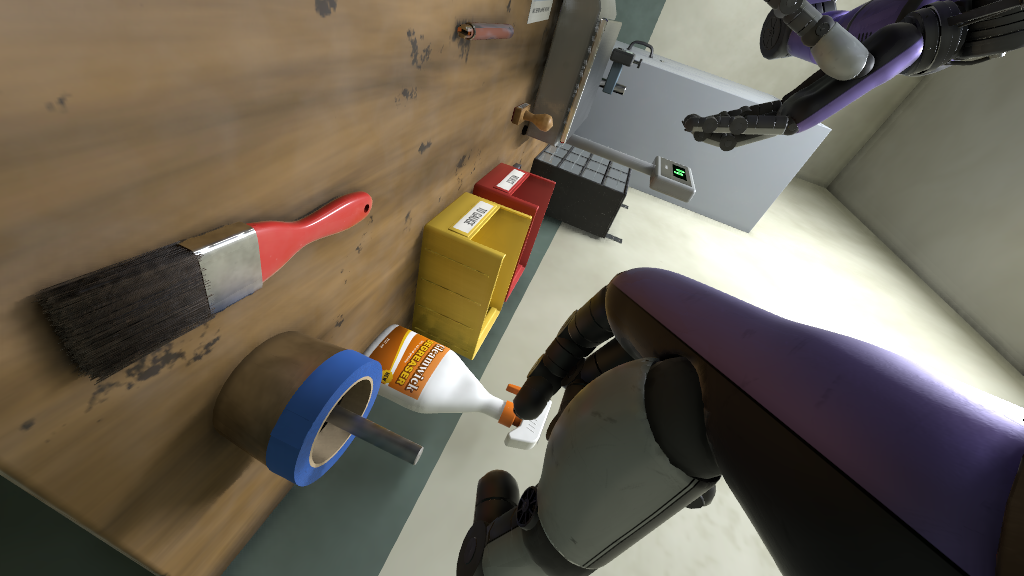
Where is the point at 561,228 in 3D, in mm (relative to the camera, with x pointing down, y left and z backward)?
(-193, -161, -1172)

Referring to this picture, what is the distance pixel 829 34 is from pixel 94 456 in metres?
0.905

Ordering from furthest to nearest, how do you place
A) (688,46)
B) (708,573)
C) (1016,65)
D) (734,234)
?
(688,46) > (1016,65) > (734,234) > (708,573)

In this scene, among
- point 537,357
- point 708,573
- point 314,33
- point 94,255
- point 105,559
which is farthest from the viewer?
point 537,357

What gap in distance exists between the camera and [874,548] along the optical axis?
63 mm

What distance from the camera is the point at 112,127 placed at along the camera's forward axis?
15.6 cm

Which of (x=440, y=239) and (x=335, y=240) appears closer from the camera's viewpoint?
(x=335, y=240)

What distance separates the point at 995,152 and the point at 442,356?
264.2cm

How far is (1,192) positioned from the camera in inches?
5.27

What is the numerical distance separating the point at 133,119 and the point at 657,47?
315.3 centimetres

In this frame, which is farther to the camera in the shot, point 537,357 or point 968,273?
point 968,273

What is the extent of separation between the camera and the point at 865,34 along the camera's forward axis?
2.096 ft

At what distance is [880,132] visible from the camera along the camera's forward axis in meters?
2.401

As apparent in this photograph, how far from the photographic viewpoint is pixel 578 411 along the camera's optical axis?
13.5 centimetres

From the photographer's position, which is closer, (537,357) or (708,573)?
(708,573)

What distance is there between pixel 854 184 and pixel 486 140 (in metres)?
3.000

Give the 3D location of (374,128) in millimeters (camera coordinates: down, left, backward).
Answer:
(-143, 123, -323)

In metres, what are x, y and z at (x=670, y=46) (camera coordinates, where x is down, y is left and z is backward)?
(-1.702, -1.117, -2.546)

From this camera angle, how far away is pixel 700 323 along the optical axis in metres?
0.125

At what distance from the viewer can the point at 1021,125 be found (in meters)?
1.576

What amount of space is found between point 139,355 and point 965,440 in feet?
1.003

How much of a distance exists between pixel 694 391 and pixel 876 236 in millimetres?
2850

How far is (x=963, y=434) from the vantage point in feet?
0.210
